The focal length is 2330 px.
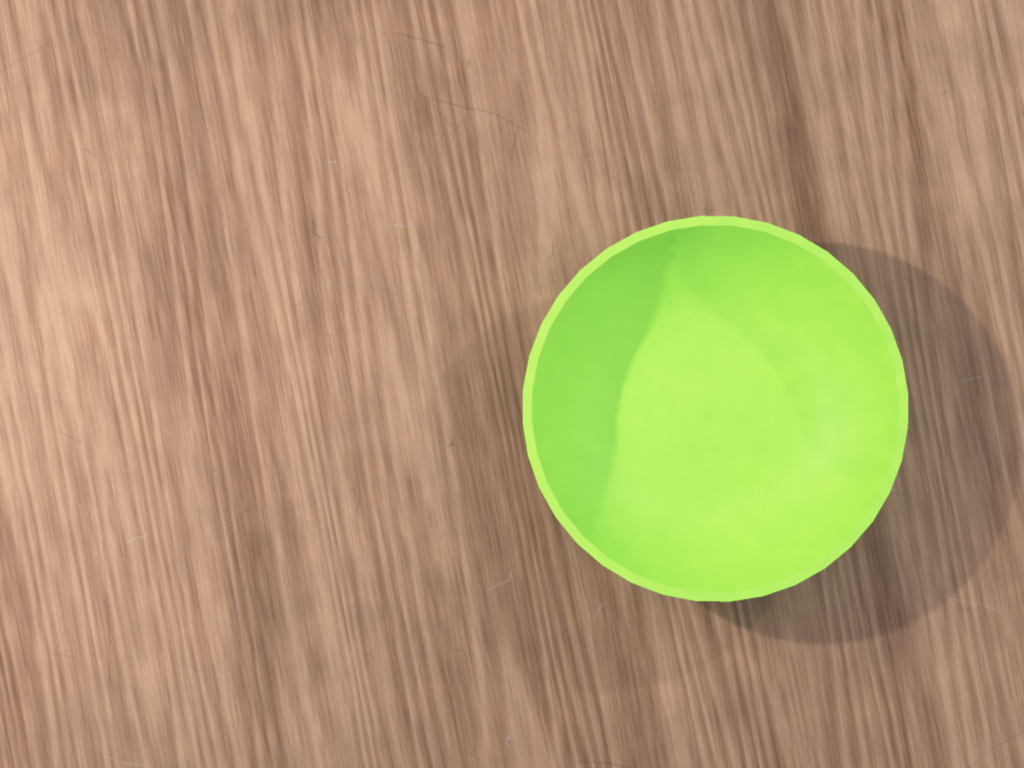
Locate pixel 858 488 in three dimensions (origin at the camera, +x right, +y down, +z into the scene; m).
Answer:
(0.115, 0.035, 0.775)

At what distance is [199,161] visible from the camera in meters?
0.800

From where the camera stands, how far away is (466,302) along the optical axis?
798 mm

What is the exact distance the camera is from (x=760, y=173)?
2.624 ft

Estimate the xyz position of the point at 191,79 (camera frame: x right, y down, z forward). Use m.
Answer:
(-0.110, -0.105, 0.801)

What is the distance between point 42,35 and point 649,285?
0.226 meters

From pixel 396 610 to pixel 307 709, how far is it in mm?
45

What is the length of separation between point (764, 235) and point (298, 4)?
180 mm

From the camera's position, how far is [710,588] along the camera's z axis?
0.767m

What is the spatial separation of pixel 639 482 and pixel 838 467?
0.221 ft

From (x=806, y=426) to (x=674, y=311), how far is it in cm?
6.0

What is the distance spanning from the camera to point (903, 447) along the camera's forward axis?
0.766m

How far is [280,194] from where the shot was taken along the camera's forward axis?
799 millimetres

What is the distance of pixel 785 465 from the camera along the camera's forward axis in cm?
79.2

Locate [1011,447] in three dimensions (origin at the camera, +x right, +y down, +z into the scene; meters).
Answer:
(0.171, 0.022, 0.797)

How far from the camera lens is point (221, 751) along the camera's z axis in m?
0.793

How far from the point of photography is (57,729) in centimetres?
79.3

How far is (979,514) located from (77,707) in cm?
31.5
